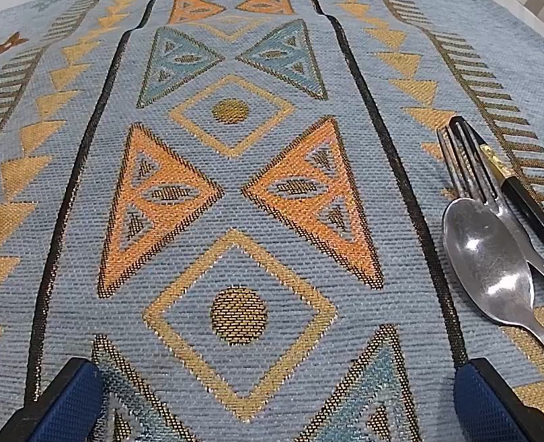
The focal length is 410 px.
Which is nearer in depth, the surface at column 306, row 113 or the surface at column 251, row 296? Answer in a sentence. When the surface at column 306, row 113 and the surface at column 251, row 296 are compared by distance to the camera, the closer is the surface at column 251, row 296.
Estimate the distance from the camera to the surface at column 177, row 97. Answer in a sentence. Looking through the camera, the surface at column 177, row 97 is about 18.8 cm away.
How far off is the surface at column 370, row 128 from whoever took this picture? Answer in a sentence. The surface at column 370, row 128 sits 17.3 cm from the camera.
Where along the depth axis is the surface at column 267, row 360, counting from the camera? Answer in a sentence. The distance between the lens and the surface at column 267, row 360 is 11.0 cm.
